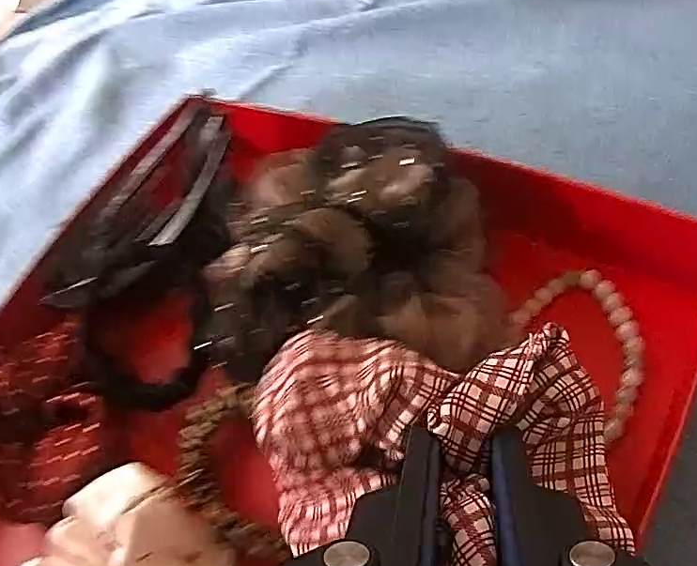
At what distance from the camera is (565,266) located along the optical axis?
0.18 metres

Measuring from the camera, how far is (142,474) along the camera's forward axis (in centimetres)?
14.2

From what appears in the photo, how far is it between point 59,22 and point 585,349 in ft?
1.96

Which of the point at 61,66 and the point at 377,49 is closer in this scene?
the point at 377,49

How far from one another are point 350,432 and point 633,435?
0.266 ft

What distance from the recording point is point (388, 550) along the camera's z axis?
0.08 m

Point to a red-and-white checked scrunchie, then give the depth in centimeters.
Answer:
[372,395], 12.7 centimeters

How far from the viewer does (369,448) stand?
124 mm

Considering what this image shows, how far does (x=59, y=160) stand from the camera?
33.2cm

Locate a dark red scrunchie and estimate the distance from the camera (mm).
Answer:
(15, 423), 181 mm

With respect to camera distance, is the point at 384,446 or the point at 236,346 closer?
the point at 384,446

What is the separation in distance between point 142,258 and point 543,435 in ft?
0.49

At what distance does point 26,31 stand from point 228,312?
1.895 ft

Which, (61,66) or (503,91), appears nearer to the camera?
(503,91)

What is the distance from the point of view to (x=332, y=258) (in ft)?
0.50

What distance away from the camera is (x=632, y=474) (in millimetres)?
137

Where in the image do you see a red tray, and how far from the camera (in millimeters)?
(667,357), 152 millimeters

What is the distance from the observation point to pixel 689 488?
13.2 cm

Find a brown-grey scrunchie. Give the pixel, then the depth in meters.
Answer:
(362, 226), 0.159 meters

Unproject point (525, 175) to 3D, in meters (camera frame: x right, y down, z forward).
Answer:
(0.054, -0.034, 0.170)

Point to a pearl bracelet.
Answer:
(616, 321)

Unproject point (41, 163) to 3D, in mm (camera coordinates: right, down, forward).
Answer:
(-207, -78, 341)
